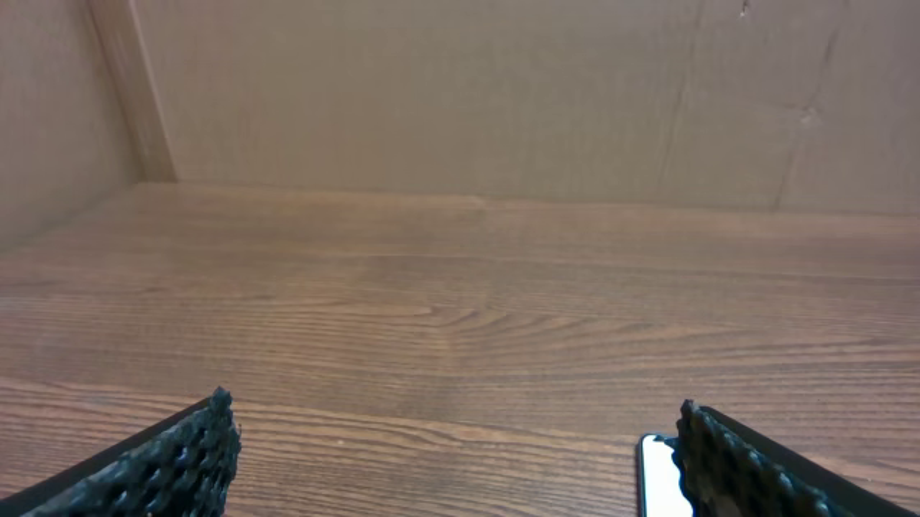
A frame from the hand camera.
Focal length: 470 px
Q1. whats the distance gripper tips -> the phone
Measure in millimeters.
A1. Roughly 215 mm.

